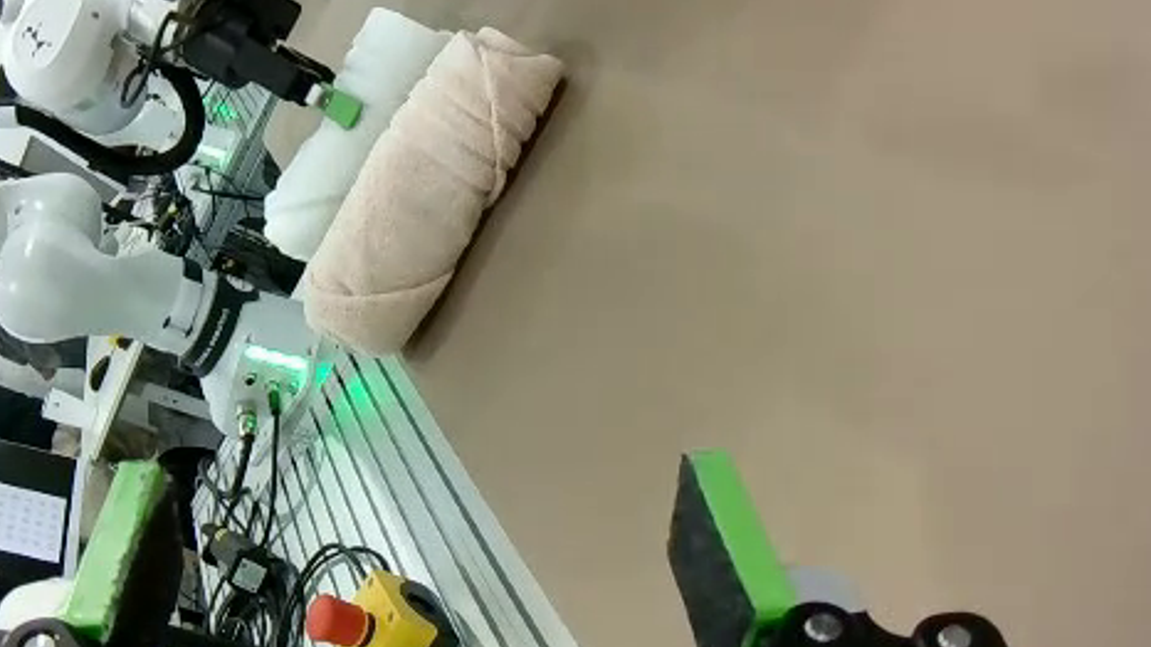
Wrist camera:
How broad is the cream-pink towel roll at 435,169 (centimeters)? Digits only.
7.8
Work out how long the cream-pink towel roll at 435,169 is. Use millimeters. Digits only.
212
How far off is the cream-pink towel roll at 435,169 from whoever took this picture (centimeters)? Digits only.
53.4
